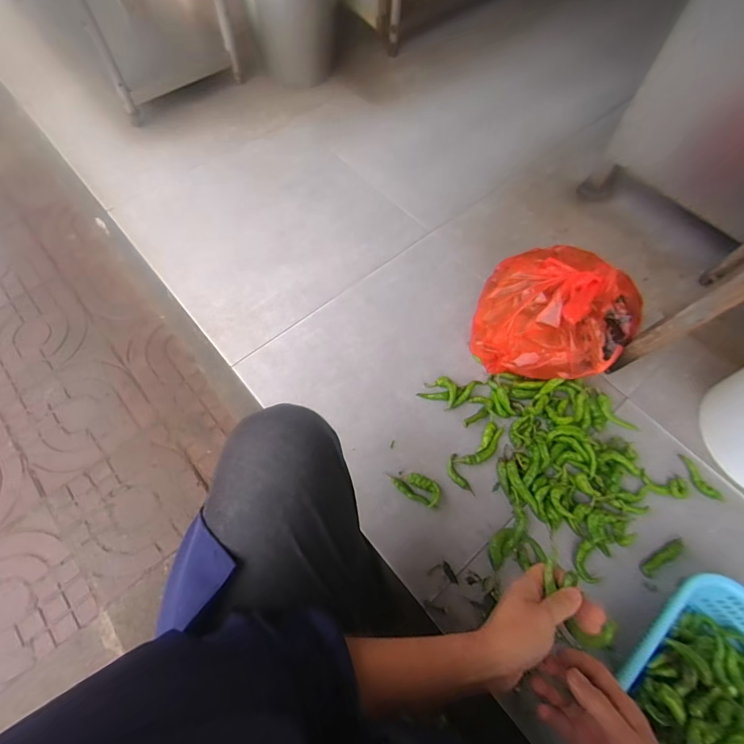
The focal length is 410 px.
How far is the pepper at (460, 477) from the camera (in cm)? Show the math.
Edge pixels: (454, 454), (472, 493)
True size ≈ 8.2 cm
Apparent size = sqrt((472 - 454)^2 + (493 - 454)^2) = 43 px
Distance from the camera = focal length * true size / apparent size = 410 * 8.2 / 43 = 78.2 cm
